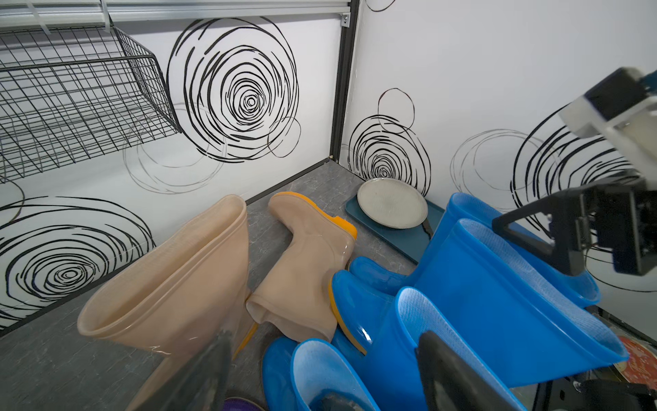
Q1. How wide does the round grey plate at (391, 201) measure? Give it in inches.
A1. 8.1 in.

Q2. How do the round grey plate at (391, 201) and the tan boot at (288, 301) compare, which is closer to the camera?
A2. The tan boot.

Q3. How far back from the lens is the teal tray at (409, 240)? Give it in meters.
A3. 0.603 m.

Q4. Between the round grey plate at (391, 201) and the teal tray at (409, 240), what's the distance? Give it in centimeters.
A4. 13.3 cm.

